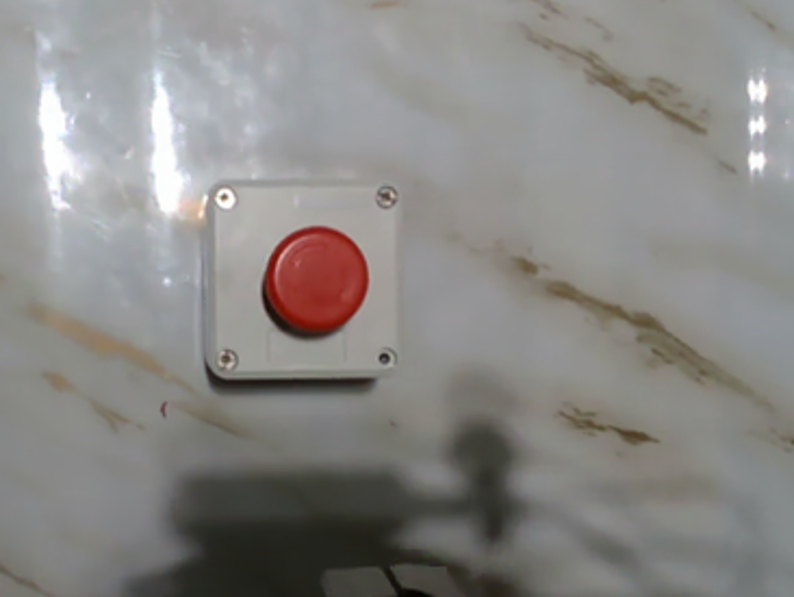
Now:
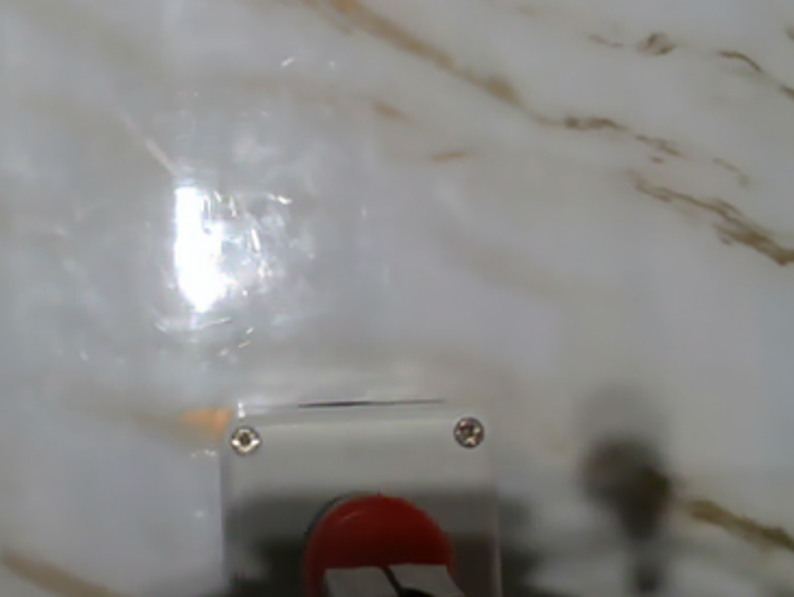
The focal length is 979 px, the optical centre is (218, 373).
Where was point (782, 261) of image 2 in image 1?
[632, 100]
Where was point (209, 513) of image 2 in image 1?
[193, 275]
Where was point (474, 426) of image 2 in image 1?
[390, 193]
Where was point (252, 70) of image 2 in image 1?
out of view
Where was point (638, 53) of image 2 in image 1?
out of view
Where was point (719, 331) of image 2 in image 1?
[581, 152]
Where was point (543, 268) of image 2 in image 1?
[452, 97]
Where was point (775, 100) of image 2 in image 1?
out of view
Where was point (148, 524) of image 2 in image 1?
[142, 286]
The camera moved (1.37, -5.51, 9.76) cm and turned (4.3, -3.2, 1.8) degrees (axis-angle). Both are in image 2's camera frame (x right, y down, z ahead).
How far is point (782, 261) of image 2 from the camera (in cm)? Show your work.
Match in image 1: (632, 100)
Lens distortion: small
With the camera's turn undone = (632, 100) rotated by (-4.3, 3.2, -1.8) degrees = (682, 158)
Shift in y = 158 − 261 = -103 px
Pixels from centre = 158 − 373 = -215 px
Depth = (focal length × move down − pixels from centre × move ahead) ÷ shift = (979 × (-5.51) − (-215) × 9.76) ÷ (-103) = (-5394.29 − (-2098.4)) ÷ (-103) = -3295.89 ÷ (-103) = 32.0 cm
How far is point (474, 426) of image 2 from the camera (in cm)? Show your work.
Match in image 1: (390, 193)
Lens distortion: small
With the camera's turn undone = (390, 193) rotated by (-4.3, 3.2, -1.8) degrees = (440, 260)
Shift in y = 260 − 426 = -166 px
Pixels from centre = 260 − 373 = -113 px
Depth = (focal length × move down − pixels from centre × move ahead) ÷ shift = (979 × (-5.51) − (-113) × 9.76) ÷ (-166) = (-5394.29 − (-1102.88)) ÷ (-166) = -4291.41 ÷ (-166) = 25.9 cm
